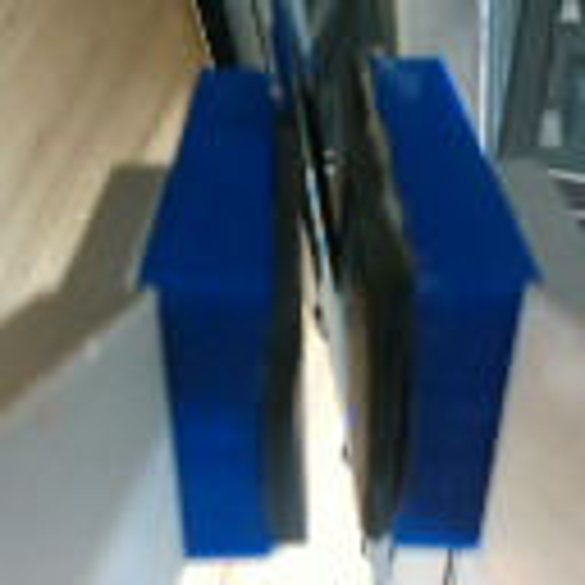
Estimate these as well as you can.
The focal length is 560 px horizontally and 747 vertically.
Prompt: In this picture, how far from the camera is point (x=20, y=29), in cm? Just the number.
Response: 16.2

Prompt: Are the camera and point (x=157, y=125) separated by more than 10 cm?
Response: Yes

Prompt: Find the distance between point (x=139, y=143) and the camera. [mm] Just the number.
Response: 200

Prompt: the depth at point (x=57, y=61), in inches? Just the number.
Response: 6.7

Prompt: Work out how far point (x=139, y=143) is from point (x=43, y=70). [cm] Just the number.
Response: 3.9

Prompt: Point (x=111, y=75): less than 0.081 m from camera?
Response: No

